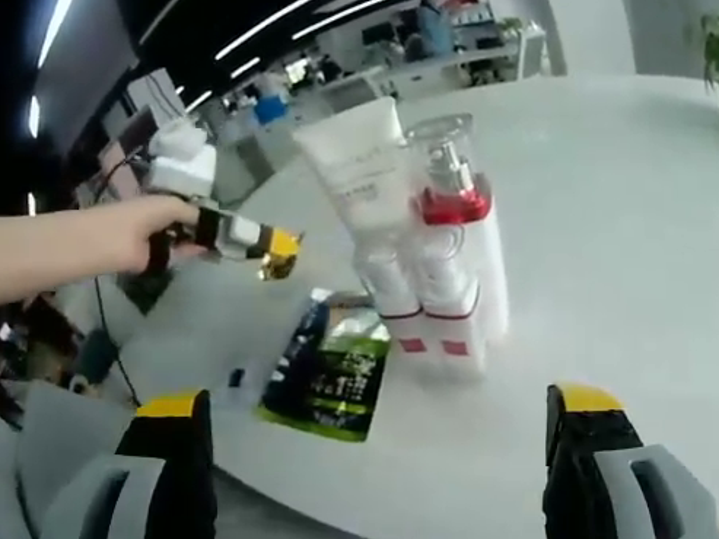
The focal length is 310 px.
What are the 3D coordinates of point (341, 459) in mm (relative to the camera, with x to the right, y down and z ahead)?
(-15, 141, 197)

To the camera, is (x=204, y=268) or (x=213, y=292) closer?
(x=213, y=292)

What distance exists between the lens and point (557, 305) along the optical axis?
21.4 centimetres

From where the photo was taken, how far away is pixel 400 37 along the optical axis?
3.429m

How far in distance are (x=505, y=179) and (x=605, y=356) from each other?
0.956ft

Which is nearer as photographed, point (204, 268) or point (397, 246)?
point (397, 246)

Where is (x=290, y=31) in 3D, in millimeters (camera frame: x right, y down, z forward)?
(-1080, -3495, 3483)

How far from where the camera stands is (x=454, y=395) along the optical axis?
0.202 m

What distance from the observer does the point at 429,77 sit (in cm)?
202.4

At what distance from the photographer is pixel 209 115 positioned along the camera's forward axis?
3940mm

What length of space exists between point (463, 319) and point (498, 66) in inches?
137.45

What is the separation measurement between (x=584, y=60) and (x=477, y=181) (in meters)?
2.827

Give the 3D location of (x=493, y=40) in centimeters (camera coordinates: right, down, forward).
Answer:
(125.5, -220.0, 214.3)

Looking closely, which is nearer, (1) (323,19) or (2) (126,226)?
(2) (126,226)

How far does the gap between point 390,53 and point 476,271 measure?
430.2cm

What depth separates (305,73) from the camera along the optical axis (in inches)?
153.97

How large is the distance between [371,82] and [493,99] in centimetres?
128.8

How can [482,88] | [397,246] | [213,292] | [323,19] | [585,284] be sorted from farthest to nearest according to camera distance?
[323,19], [482,88], [213,292], [585,284], [397,246]

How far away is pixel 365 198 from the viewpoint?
174 millimetres

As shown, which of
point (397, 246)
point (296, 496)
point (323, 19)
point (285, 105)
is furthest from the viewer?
point (323, 19)

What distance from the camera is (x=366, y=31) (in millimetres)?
3474

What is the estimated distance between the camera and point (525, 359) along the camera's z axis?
0.196 meters

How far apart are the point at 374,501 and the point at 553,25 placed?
2.979 m
